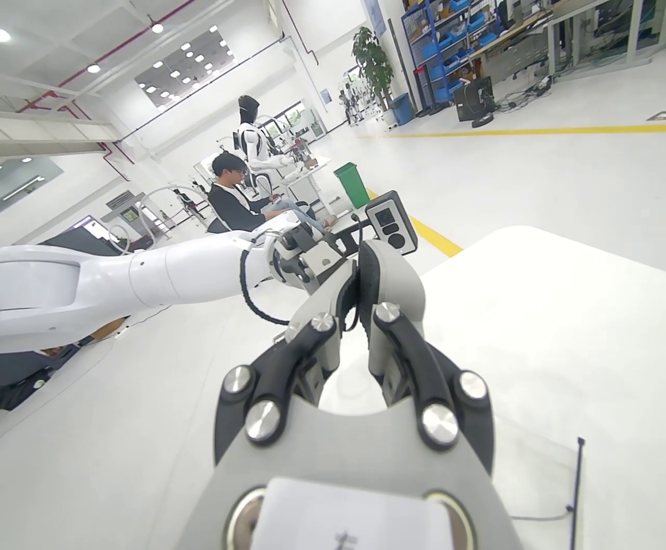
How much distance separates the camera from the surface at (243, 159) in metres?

2.37 meters.

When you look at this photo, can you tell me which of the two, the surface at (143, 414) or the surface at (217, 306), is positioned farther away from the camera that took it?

The surface at (217, 306).

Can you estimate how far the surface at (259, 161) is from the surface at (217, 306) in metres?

1.61 meters.

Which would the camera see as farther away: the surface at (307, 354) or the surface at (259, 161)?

The surface at (259, 161).

